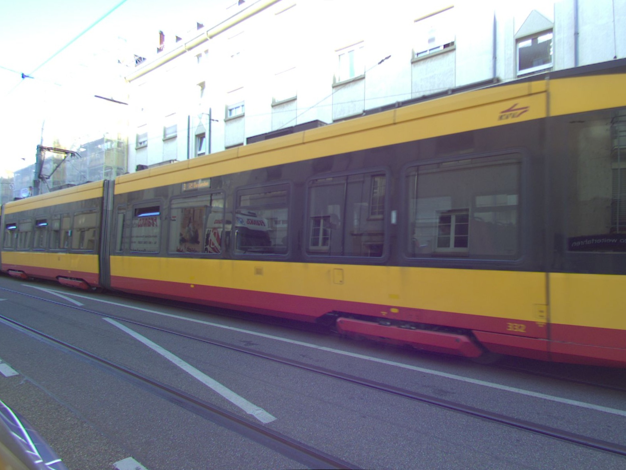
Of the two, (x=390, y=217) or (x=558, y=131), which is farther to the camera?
(x=390, y=217)

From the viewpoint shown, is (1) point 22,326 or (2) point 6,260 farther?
(2) point 6,260

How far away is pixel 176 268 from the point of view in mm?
8470

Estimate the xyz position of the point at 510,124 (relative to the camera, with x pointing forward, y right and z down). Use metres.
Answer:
(4.16, 2.16, -1.17)

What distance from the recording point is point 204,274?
25.7 feet

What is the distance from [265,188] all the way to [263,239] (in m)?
0.87

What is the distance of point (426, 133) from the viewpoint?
490 cm

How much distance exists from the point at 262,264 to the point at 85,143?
32.8 metres

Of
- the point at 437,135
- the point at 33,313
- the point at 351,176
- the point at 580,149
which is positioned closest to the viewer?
the point at 580,149

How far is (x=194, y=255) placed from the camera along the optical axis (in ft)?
26.3

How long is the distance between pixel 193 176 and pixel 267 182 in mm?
2317

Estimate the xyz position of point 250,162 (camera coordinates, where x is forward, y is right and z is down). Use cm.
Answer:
(708, -111, -127)

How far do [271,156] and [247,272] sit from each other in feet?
6.58

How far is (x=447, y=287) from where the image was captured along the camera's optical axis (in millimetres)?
4554

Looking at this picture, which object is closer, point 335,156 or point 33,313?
point 335,156

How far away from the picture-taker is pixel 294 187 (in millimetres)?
6289

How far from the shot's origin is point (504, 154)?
406 centimetres

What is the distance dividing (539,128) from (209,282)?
6092 mm

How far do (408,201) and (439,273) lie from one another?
3.21 metres

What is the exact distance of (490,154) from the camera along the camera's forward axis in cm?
439

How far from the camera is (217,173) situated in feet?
25.3

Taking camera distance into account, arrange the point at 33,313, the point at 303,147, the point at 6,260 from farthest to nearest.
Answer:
the point at 6,260, the point at 33,313, the point at 303,147

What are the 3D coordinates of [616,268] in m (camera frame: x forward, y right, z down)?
(3.53, 2.84, 0.31)
